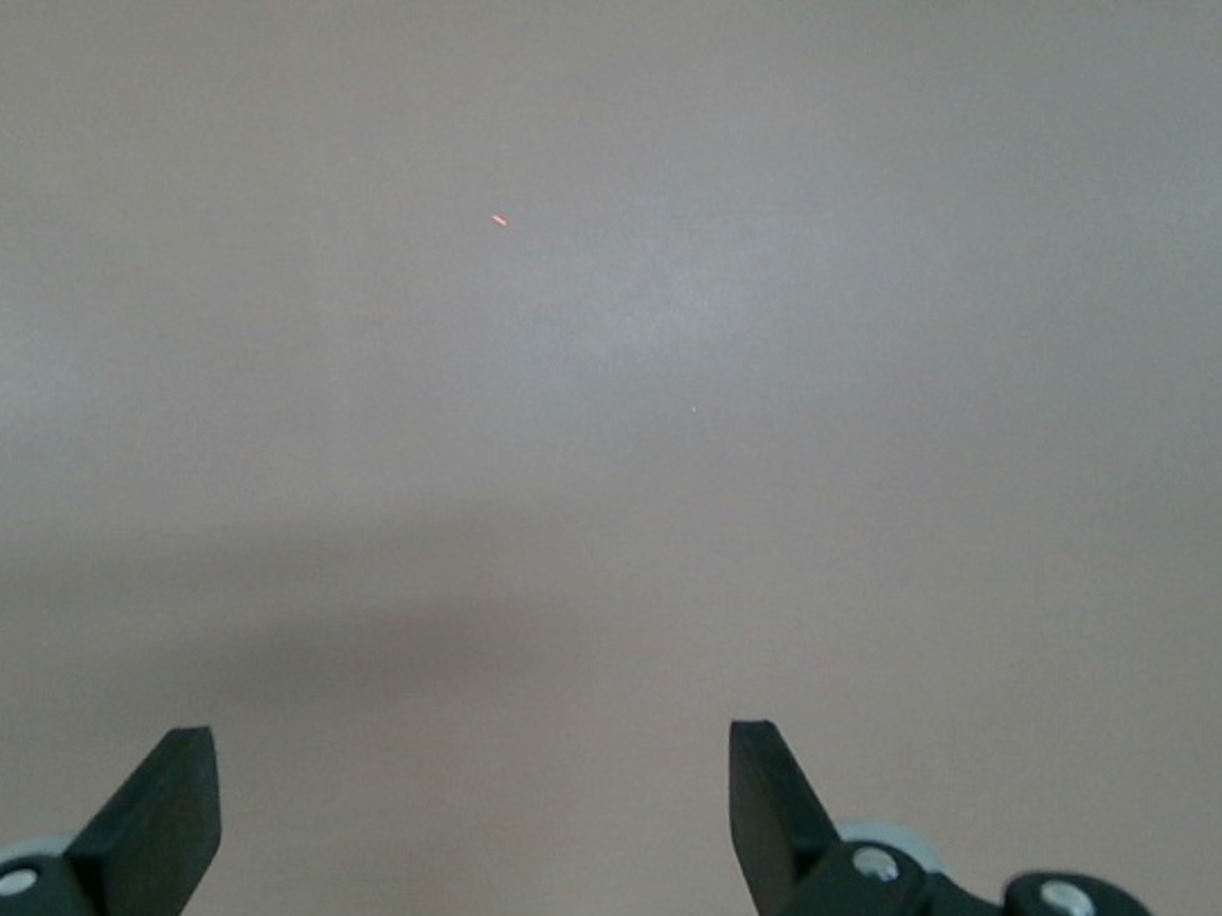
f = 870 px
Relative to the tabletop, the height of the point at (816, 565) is 0.0 cm.
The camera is 63.5 cm above the tabletop.
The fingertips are 47.4 cm off the tabletop.
